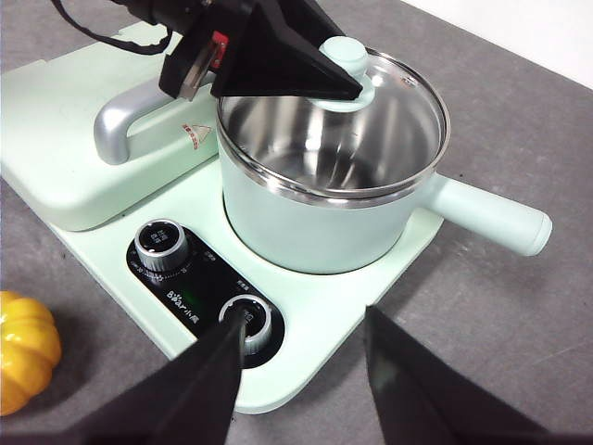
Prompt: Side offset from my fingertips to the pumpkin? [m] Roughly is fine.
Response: 0.17 metres to the left

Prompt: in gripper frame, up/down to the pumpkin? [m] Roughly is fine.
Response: 0.10 metres down

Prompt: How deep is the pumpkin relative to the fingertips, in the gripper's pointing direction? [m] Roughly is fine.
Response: 0.11 metres

